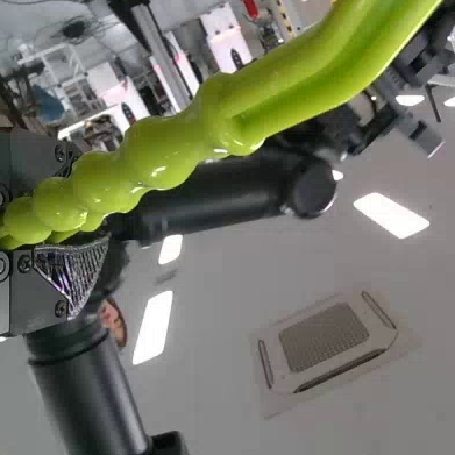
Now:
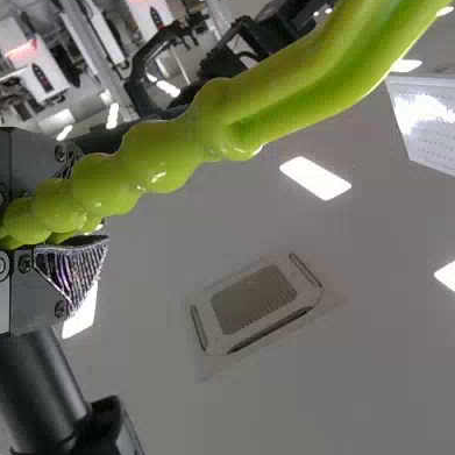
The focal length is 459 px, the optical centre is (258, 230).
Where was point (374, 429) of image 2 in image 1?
out of view
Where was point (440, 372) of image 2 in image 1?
out of view
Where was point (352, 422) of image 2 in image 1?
out of view
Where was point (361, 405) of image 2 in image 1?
out of view
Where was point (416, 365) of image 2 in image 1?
out of view
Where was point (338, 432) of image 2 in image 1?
out of view
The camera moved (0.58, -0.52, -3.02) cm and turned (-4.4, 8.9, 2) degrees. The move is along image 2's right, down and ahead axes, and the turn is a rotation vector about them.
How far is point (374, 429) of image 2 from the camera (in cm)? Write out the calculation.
Match in image 1: out of view, so can't triangulate
Depth by eye: about 190.5 cm
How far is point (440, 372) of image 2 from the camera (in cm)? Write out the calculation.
Match in image 1: out of view, so can't triangulate
Depth by eye: about 200.2 cm
